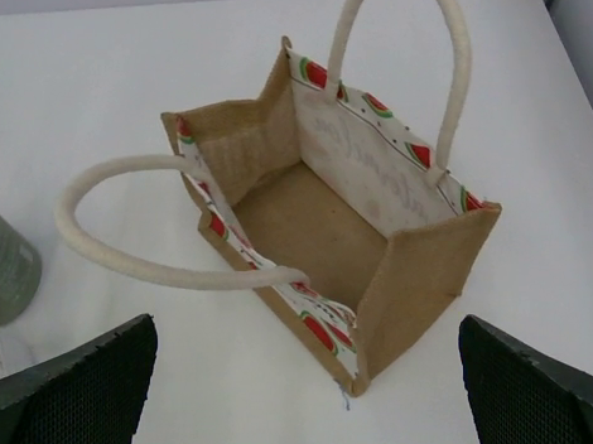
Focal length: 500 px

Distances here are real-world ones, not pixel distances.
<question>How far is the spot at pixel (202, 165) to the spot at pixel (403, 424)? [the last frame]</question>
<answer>255 mm</answer>
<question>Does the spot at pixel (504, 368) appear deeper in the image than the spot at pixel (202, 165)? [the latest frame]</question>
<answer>nope</answer>
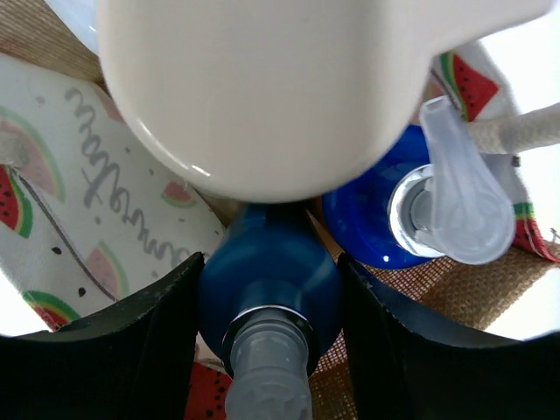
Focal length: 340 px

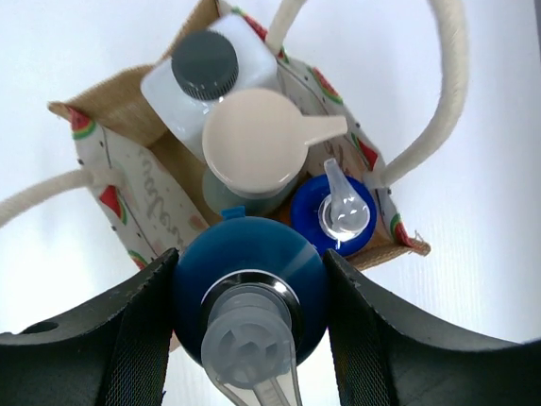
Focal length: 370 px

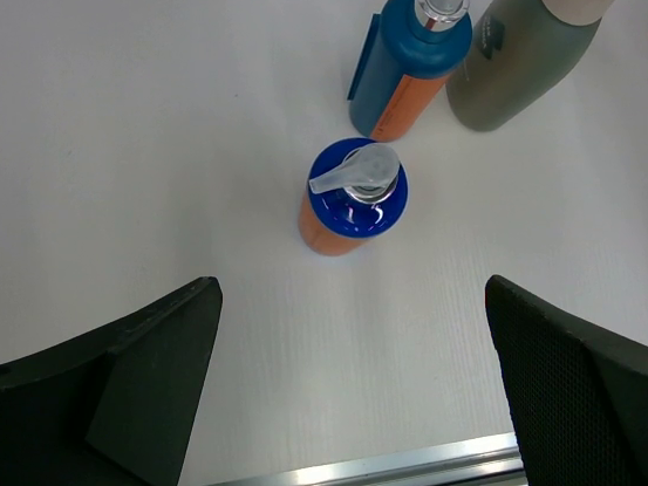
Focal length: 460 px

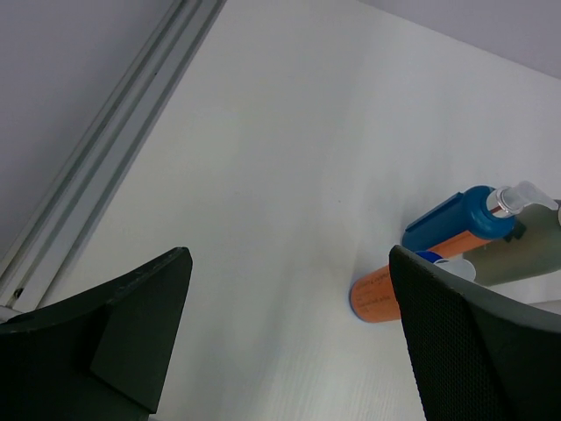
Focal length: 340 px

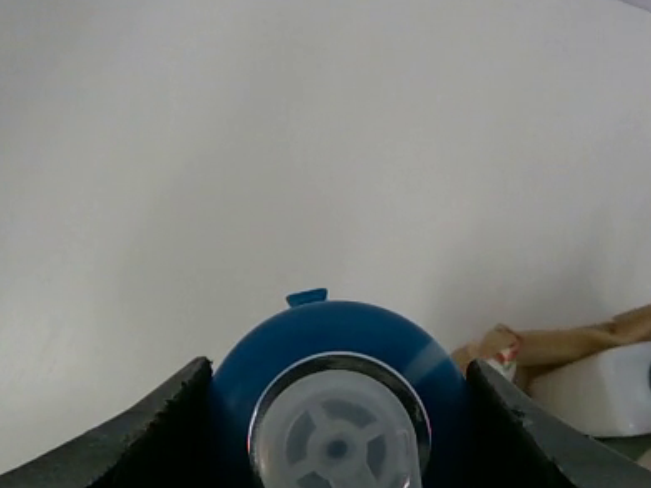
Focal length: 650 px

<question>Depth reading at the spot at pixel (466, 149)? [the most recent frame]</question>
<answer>544 mm</answer>
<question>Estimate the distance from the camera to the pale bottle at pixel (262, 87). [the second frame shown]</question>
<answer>47 mm</answer>
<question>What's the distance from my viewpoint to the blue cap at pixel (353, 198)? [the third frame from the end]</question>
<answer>219 mm</answer>
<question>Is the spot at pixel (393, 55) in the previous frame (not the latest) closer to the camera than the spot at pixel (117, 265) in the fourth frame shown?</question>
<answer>nope</answer>
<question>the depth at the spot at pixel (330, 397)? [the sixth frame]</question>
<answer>106 mm</answer>
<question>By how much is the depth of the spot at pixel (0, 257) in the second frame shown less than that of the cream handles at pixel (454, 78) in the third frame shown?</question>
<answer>31 mm</answer>
